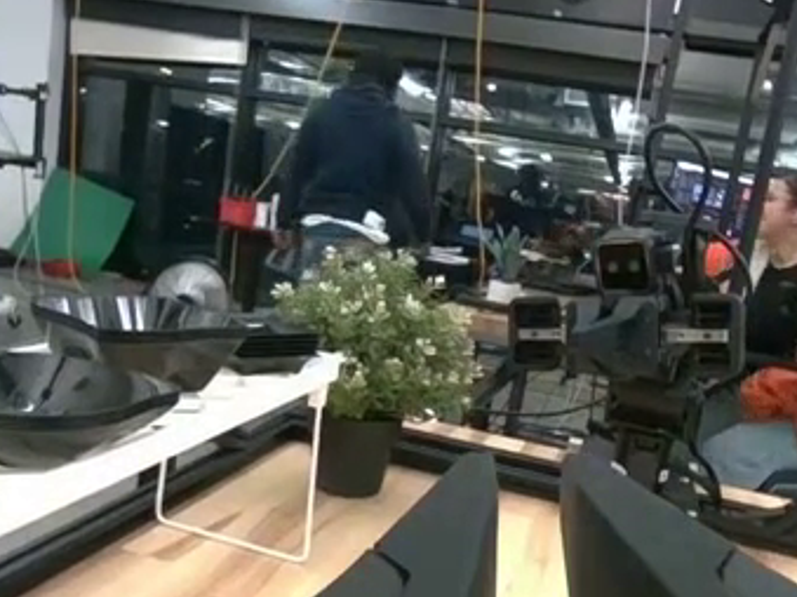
Prompt: How far should the hand move laterally to line up with the plates at (12,410) (centimeters)?
Response: Left: 18.1 cm

Prompt: how much further does the gripper need to advance to be level with the plates at (12,410)
Report lengths in centimeters.
Response: 16.5 cm

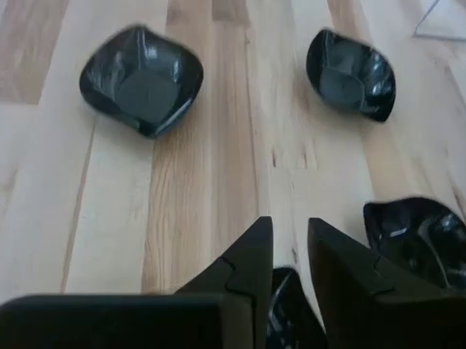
Prompt: How far should the hand move laterally to line up with the small dark glossy plate at (291,297) (centimeters)?
Response: Right: 0.8 cm

Prompt: how much further does the gripper need to advance to be level with the small dark glossy plate at (291,297)
Report lengths in centimeters.
Response: 5.7 cm

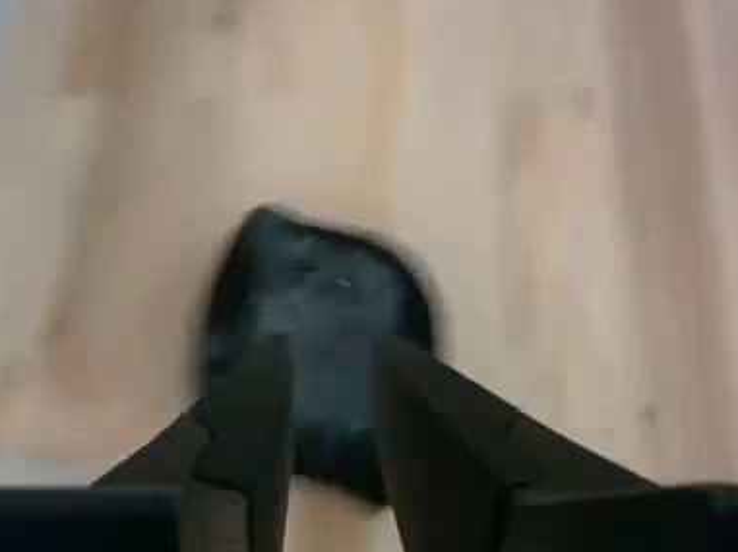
Prompt: how much further does the gripper need to advance to be level with the loose plate at (320,297)
Report lengths in centimeters.
Response: 11.5 cm

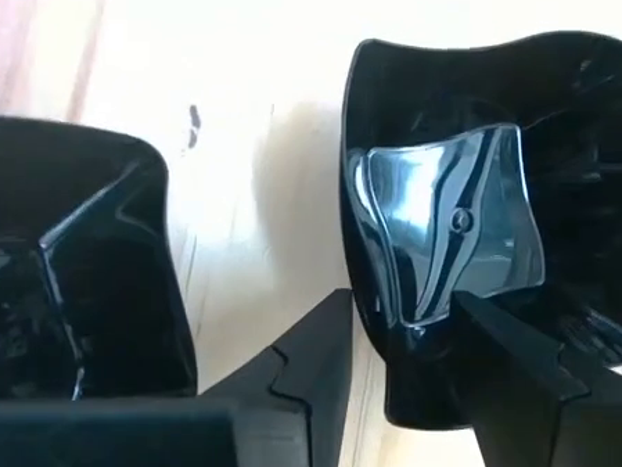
Prompt: how much further does the gripper need to advance to be level with the wavy-edged black plate at (567,187)
Report lengths in centimeters.
Response: 1.7 cm

